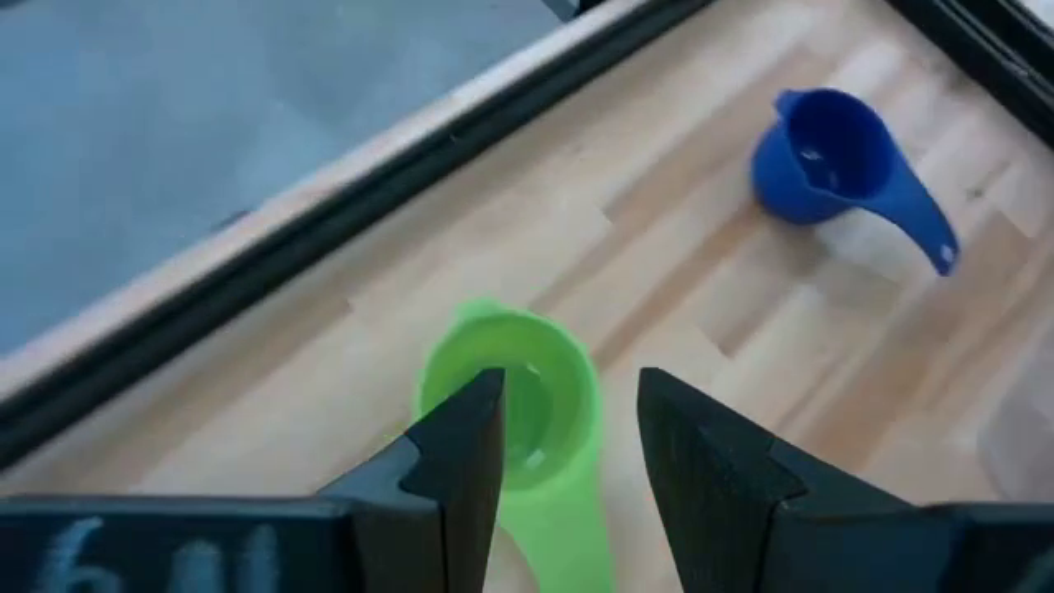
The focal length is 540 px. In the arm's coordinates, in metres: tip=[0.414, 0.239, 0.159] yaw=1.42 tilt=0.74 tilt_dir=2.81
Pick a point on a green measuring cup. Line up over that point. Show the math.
Green measuring cup: pixel (550, 508)
Where the gripper would land: (498, 464)
Error right in the picture ≈ 0.017 m
Error up in the picture ≈ -0.022 m
Picture right, in the arm's axes = (cos(yaw), sin(yaw)) = (cos(1.42), sin(1.42)) = (0.150, 0.989)
Picture up, in the arm's axes = (-sin(yaw), cos(yaw)) = (-0.989, 0.150)
Move = error right * picture right + error up * picture up = 0.017 * (0.150, 0.989) + (-0.022) * (-0.989, 0.150) = (0.024, 0.014) m
New position = tip + move = (0.414, 0.239) + (0.024, 0.014) = (0.438, 0.253) m
Distance to move = sqrt(0.024^2 + 0.014^2) = 0.028 m
Lined up to begin with (within 0.02 m)? 0.028 >= 0.02, so no
